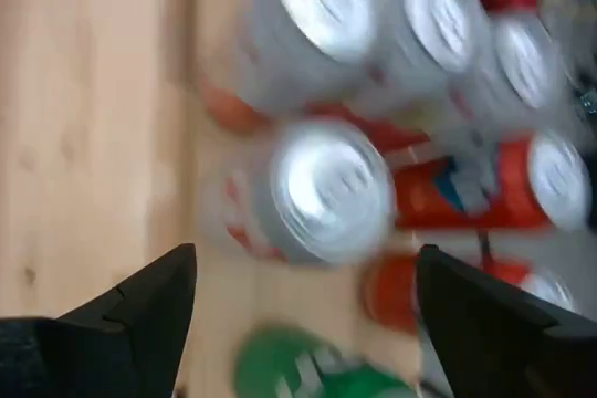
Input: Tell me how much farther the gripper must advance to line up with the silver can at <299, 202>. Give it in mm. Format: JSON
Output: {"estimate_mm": 31}
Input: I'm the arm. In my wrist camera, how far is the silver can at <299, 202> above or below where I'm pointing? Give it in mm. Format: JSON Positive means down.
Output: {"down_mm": -7}
